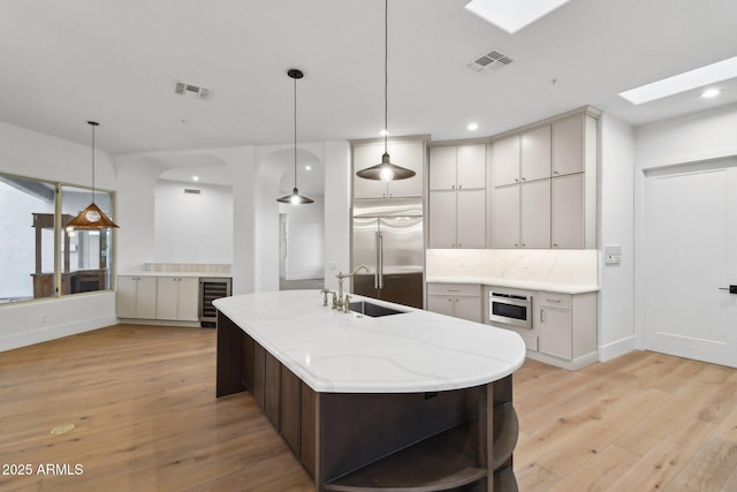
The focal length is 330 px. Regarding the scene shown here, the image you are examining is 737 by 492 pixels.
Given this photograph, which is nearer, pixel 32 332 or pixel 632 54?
pixel 632 54

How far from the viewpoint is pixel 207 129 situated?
4.50 m

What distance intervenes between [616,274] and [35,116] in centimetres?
749

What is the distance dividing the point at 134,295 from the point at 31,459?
13.4 feet

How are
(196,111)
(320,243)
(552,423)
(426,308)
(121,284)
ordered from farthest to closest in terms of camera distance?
(320,243) → (121,284) → (426,308) → (196,111) → (552,423)

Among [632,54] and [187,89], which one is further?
[187,89]

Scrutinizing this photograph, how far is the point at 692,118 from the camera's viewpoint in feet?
12.7

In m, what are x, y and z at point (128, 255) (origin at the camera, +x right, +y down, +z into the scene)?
(-4.29, 0.16, 5.86)

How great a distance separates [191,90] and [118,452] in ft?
10.5

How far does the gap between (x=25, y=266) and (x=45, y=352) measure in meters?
1.29

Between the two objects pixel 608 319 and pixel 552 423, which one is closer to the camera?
pixel 552 423

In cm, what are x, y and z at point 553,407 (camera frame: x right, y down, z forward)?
(158, 137, 280)

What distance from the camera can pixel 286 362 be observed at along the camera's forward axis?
4.69ft

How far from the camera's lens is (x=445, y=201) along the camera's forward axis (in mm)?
4902

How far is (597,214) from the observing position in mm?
3873

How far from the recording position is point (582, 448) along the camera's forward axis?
222 cm

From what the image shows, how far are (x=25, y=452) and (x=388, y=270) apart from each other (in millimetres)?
3710

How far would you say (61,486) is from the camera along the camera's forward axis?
1.87m

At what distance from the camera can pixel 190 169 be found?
681cm

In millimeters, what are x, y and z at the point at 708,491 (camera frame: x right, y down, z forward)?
(1920, 1384, 1852)

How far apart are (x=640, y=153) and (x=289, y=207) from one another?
8696mm

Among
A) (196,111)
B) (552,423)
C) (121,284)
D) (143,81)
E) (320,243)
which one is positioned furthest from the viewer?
(320,243)

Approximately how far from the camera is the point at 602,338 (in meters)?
3.88
